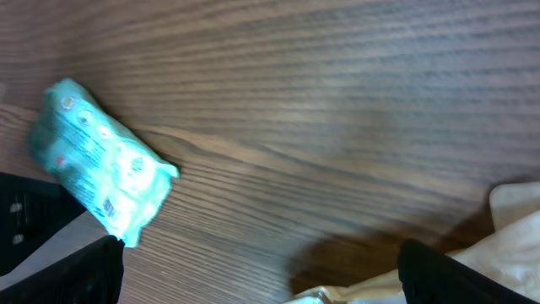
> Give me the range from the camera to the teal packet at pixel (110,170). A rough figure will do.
about 21 cm
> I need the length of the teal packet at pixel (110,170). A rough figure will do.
about 13 cm
